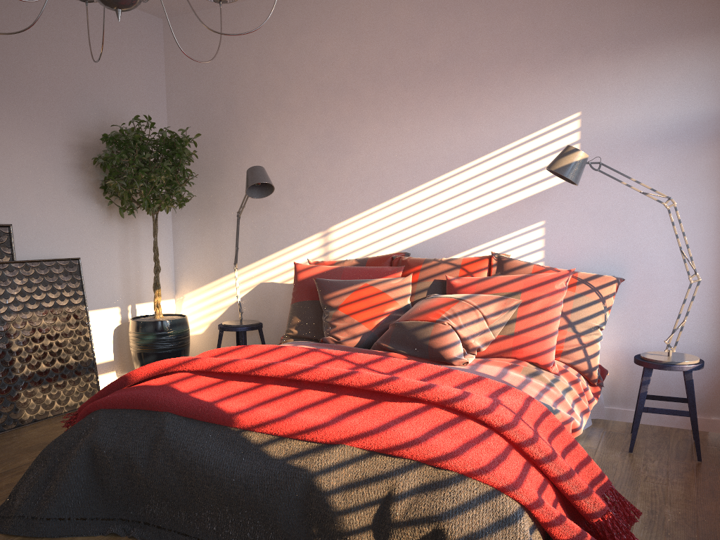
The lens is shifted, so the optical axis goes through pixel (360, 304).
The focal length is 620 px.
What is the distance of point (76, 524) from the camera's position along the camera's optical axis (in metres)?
2.45

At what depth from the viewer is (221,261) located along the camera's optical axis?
5084 millimetres

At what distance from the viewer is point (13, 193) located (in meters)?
4.02

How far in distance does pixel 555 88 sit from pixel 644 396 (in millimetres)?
1890

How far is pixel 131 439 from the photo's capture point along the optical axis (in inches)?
96.1

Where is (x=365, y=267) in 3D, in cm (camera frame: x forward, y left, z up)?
(400, -3, 24)

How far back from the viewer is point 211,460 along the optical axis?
7.37 feet

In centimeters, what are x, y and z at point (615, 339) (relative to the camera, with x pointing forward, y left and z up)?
(377, -155, -22)

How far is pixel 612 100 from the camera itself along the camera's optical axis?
364 cm

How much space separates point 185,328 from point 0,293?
1276 millimetres

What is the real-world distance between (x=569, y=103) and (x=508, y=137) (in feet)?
1.32

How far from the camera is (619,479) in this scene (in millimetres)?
2917

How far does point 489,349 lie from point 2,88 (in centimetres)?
340

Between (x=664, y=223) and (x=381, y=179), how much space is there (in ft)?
5.99

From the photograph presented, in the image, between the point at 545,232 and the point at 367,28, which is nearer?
the point at 545,232

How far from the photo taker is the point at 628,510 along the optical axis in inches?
87.9

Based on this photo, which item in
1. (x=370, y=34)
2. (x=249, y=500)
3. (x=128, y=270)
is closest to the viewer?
(x=249, y=500)

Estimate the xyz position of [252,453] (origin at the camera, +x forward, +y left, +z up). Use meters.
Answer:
(2.23, 0.38, -0.54)

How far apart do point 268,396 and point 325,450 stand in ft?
1.47

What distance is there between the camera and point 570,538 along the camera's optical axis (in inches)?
72.4

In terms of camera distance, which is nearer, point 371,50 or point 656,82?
point 656,82

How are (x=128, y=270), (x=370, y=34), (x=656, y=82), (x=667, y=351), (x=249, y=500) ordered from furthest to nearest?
(x=128, y=270) → (x=370, y=34) → (x=656, y=82) → (x=667, y=351) → (x=249, y=500)
